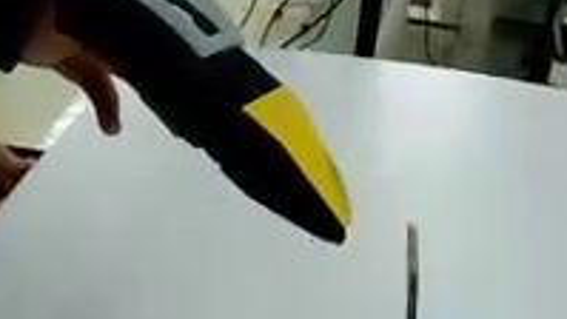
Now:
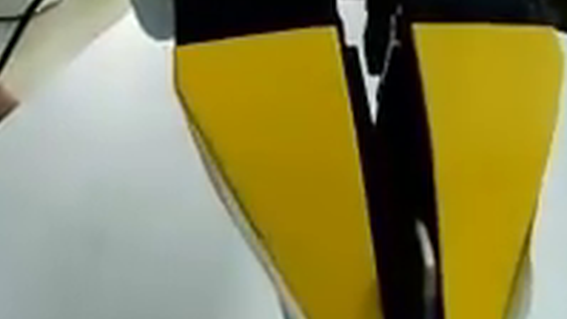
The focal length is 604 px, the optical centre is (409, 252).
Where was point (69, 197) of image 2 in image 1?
[88, 277]
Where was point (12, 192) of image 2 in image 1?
[31, 270]
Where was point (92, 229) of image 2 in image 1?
[114, 310]
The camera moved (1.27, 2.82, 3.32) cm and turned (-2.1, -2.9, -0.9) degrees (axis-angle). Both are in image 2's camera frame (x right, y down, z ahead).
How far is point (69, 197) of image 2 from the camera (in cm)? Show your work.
In image 1: (88, 277)
Lens distortion: too large to triangulate
Estimated depth ≈ 27.4 cm
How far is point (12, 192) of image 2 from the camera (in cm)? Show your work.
In image 1: (31, 270)
Lens distortion: too large to triangulate
Estimated depth ≈ 27.0 cm
